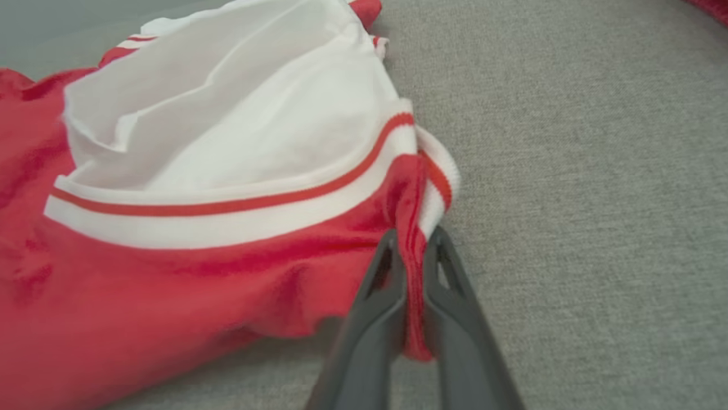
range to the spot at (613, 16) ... 19 centimetres
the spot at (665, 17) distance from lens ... 18 centimetres
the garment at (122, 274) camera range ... 14 centimetres
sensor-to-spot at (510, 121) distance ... 16 centimetres
